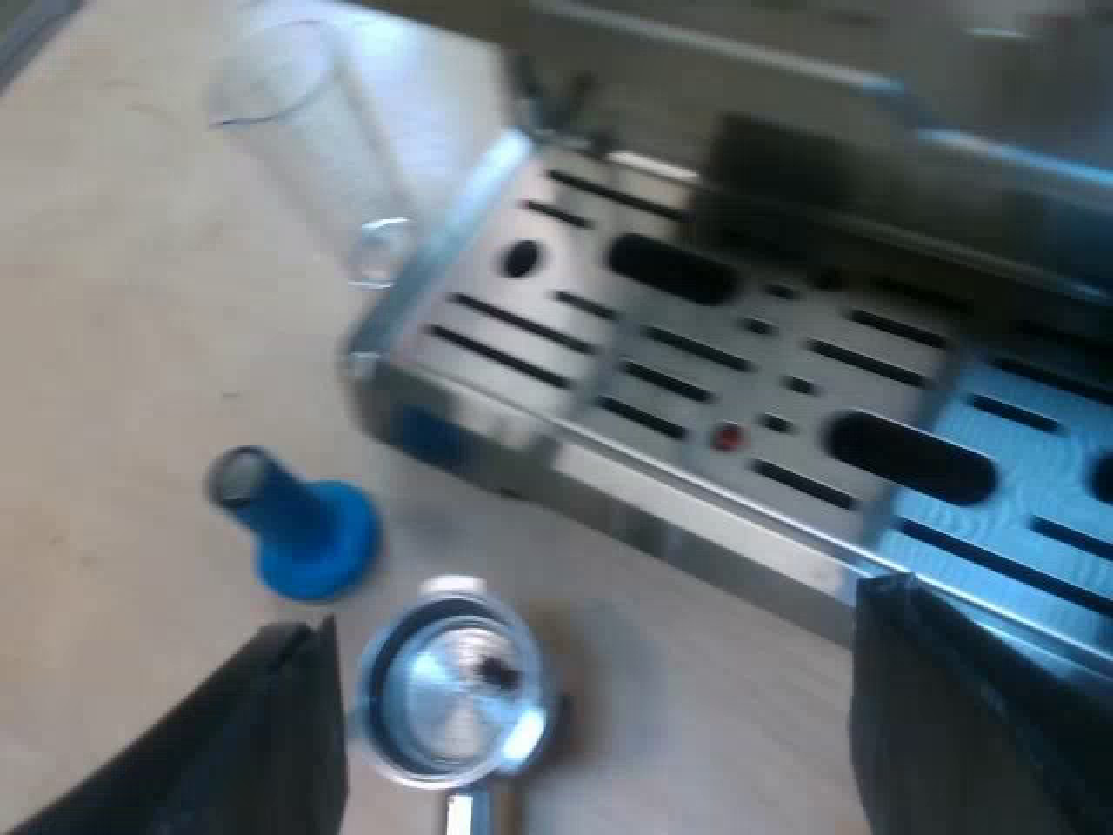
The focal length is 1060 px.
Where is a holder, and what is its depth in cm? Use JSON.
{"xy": [453, 705], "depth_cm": 34.3}
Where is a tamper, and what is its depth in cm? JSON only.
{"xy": [305, 531], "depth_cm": 39.9}
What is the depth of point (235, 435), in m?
0.474
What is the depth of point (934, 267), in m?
0.358
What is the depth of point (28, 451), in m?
0.501
